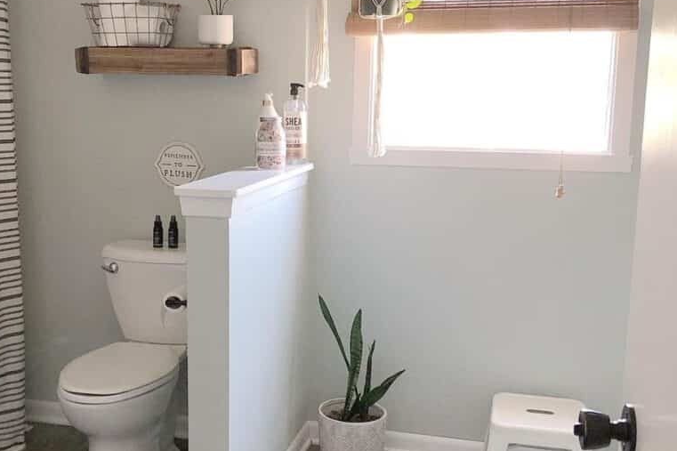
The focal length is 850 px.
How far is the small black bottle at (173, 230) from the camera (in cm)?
304.3
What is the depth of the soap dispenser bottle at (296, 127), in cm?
289.1
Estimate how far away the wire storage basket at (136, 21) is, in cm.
294.5
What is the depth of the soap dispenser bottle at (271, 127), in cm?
270.3
